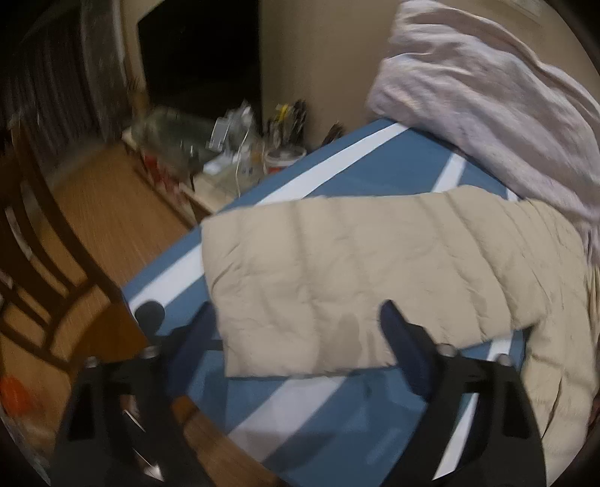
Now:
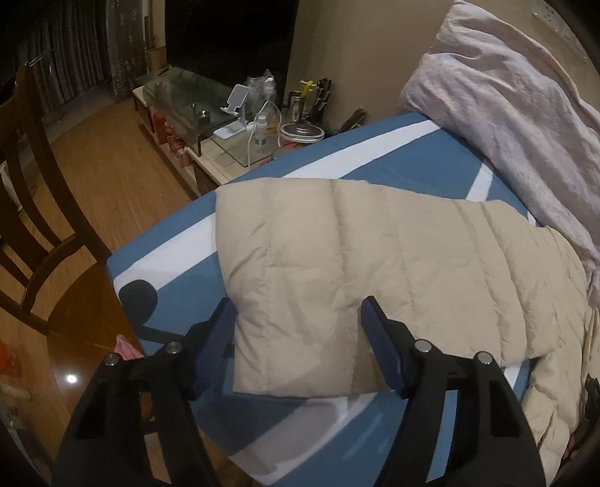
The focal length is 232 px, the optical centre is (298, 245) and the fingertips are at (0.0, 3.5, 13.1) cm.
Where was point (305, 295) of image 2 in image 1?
[273, 294]
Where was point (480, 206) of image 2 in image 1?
[445, 196]
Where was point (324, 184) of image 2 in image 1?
[285, 206]
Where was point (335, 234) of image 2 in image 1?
[295, 244]
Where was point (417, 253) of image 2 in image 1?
[373, 249]
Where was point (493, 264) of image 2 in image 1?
[460, 246]
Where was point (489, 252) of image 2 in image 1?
[455, 236]
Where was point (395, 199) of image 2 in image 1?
[350, 207]
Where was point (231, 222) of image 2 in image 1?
[212, 247]
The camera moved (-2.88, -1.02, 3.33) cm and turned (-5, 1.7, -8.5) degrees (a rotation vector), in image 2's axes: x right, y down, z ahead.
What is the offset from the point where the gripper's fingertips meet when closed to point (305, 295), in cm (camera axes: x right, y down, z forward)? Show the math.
Same point in image 1: (273, 294)
Lens distortion: small
Corrected for the turn = (273, 294) rotated by (5, -1.7, 8.5) degrees = (261, 269)
Disparity in x = 261 - 305 = -44 px
Pixels from centre = 261 - 298 = -37 px
Depth = (focal length * move right - pixels from centre * move ahead) / disparity = (232 * (-2.88) - (-37) * 3.33) / (-44) = (-668.16 - (-123.21)) / (-44) = -544.95 / (-44) = 12.4 cm
Right of the camera = (x - centre x) * depth / focal length = (305 - 298) * 12.4 / 232 = 0.4 cm
Down from the camera = (y - centre y) * depth / focal length = (295 - 245) * 12.4 / 232 = 2.7 cm
From the fingertips = (right, down, depth) - fingertips = (0.4, 2.7, 12.4) - (0.0, 3.5, 13.1) = (0.4, -0.8, -0.7) cm
Would the fingertips close on that exact spot? yes
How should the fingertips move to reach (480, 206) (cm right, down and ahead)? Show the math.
Same point in image 1: (445, 196)
Lens distortion: too large to triangulate
Estimated depth ~ 19.1 cm
Right of the camera ~ 19.7 cm
Down from the camera ~ -4.2 cm
From the fingertips = (right, down, depth) - fingertips = (19.7, -4.2, 19.1) - (0.0, 3.5, 13.1) = (19.7, -7.7, 6.0) cm
Would the fingertips close on that exact spot? no
